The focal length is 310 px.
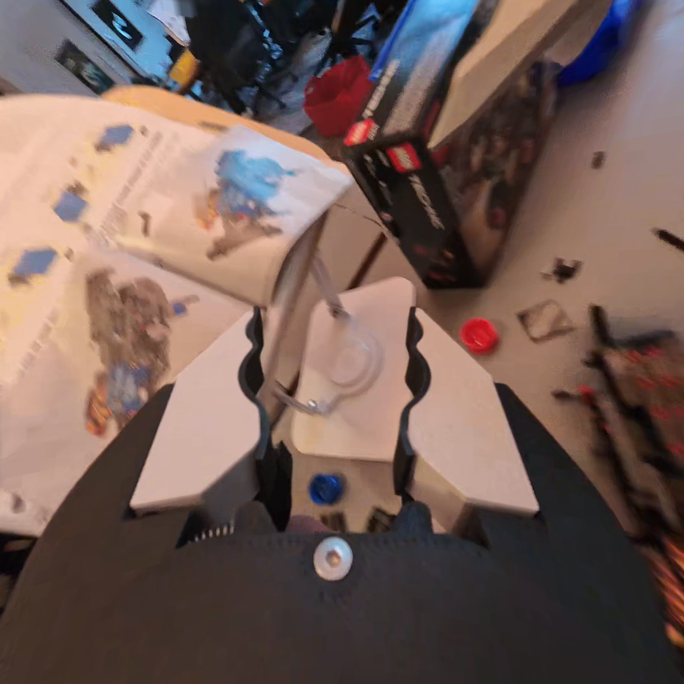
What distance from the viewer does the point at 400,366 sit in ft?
1.172

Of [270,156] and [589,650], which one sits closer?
[589,650]

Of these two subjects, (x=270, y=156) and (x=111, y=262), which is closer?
(x=111, y=262)

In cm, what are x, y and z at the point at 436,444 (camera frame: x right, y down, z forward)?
(2.2, 2.4, 7.3)

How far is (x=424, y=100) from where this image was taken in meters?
0.209

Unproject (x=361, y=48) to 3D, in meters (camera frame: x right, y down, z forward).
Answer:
(0.147, -2.293, 2.445)

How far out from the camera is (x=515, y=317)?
1.015 ft

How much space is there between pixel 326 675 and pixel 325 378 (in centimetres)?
37.6

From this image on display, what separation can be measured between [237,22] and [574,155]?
3862 millimetres

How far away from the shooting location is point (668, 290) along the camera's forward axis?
250 mm

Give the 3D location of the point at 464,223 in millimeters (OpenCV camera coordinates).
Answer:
(106, -103, 275)

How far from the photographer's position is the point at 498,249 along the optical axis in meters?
0.338

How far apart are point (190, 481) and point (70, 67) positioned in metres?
7.524

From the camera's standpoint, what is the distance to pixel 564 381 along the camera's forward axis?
0.868 feet

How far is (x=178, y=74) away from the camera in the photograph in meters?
3.160

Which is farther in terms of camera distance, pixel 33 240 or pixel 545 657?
pixel 33 240

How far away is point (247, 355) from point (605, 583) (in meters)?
0.095

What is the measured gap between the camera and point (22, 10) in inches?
167.27

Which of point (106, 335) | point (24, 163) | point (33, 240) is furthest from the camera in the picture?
point (24, 163)

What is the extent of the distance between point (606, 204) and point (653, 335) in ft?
0.654

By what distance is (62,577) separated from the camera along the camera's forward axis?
0.161ft

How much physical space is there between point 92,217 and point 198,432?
0.271 metres

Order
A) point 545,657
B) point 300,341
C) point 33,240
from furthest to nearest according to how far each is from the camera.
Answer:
point 300,341, point 33,240, point 545,657
